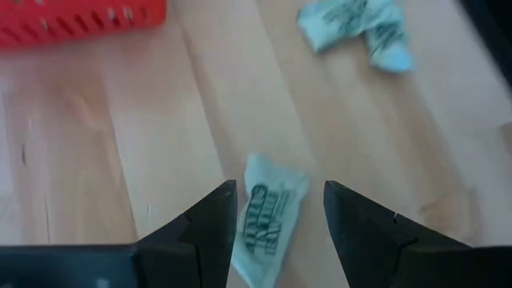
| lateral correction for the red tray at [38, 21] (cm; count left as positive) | 10.5 |
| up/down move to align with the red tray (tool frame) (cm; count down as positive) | -6.8 |
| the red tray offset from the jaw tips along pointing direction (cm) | 2.5 |
